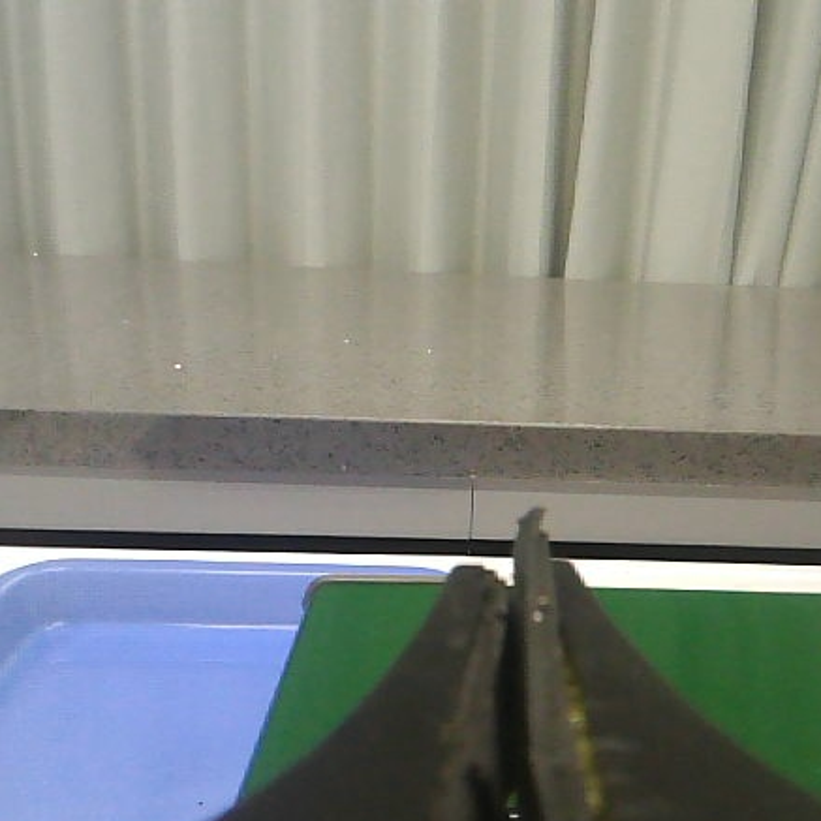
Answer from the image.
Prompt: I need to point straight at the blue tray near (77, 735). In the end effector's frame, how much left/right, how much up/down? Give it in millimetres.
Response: 192 millimetres to the left, then 213 millimetres down

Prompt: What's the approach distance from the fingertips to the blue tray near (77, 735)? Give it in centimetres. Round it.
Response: roughly 25 centimetres

